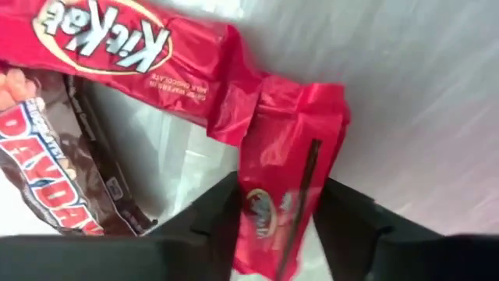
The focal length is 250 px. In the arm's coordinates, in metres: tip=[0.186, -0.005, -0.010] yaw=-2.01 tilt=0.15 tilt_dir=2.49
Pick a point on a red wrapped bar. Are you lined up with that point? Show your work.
Red wrapped bar: at (284, 183)
Spot straight below the gripper: (275, 187)
Offset right in the picture ≈ 0.002 m
Offset up in the picture ≈ 0.020 m
Picture right, in the arm's axes = (cos(yaw), sin(yaw)) = (cos(-2.01), sin(-2.01)) = (-0.425, -0.905)
Picture up, in the arm's axes = (-sin(yaw), cos(yaw)) = (0.905, -0.425)
Move = offset right × picture right + offset up × picture up = 0.002 × (-0.425, -0.905) + 0.020 × (0.905, -0.425) = (0.017, -0.010) m
Target = tip + move = (0.186, -0.005) + (0.017, -0.010) = (0.203, -0.015) m
Length of the move = √(0.017² + (-0.010)²) = 0.01972 m
Lined up (within 0.02 m)? 0.01972 < 0.02, so yes
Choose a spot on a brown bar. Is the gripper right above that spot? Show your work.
Brown bar: at (54, 176)
Spot straight below the gripper: (275, 187)
Offset right in the picture ≈ -0.080 m
Offset up in the picture ≈ 0.017 m
Picture right, in the arm's axes = (cos(yaw), sin(yaw)) = (cos(-2.01), sin(-2.01)) = (-0.425, -0.905)
Picture up, in the arm's axes = (-sin(yaw), cos(yaw)) = (0.905, -0.425)
Move = offset right × picture right + offset up × picture up = -0.080 × (-0.425, -0.905) + 0.017 × (0.905, -0.425) = (0.049, 0.065) m
Target = tip + move = (0.186, -0.005) + (0.049, 0.065) = (0.235, 0.060) m
Length of the move = √(0.049² + 0.065²) = 0.081 m
Lined up (within 0.02 m)? 0.081 ≥ 0.02, so no
